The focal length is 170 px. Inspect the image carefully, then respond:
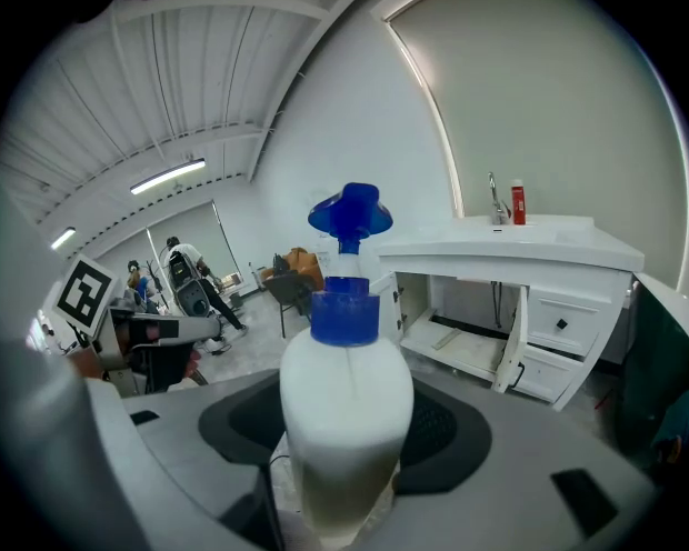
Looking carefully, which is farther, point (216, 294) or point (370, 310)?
point (216, 294)

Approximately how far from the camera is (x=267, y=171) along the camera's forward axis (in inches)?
103.94

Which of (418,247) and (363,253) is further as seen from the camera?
(363,253)

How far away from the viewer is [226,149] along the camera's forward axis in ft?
6.982

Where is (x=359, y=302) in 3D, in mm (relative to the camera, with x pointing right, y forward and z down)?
(6, 64, 10)

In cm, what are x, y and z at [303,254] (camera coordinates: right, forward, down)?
(-60.0, 244.5, -30.6)

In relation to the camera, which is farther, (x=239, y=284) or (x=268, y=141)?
(x=239, y=284)

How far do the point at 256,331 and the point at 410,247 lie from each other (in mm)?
2176

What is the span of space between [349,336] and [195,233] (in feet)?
15.019

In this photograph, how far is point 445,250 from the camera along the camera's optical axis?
55.2 cm

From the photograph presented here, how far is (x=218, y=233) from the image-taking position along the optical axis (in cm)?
331.2

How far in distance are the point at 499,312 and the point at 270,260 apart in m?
4.174

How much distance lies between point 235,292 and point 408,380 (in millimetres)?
4175

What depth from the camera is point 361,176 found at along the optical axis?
129.3 cm

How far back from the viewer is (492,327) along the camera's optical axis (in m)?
0.888

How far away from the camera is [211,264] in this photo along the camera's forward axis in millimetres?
3303

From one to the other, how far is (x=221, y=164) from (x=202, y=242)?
174.2 cm

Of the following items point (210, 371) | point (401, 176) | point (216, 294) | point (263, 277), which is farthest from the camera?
point (263, 277)

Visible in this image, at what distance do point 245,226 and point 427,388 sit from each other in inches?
171.29

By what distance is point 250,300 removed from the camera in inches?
135.99

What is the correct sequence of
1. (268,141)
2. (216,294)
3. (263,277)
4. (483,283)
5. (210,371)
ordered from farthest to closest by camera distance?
(263,277), (268,141), (216,294), (210,371), (483,283)

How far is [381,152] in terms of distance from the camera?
107.2 centimetres

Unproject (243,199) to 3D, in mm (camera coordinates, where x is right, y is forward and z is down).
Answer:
(-2333, 3416, -1795)
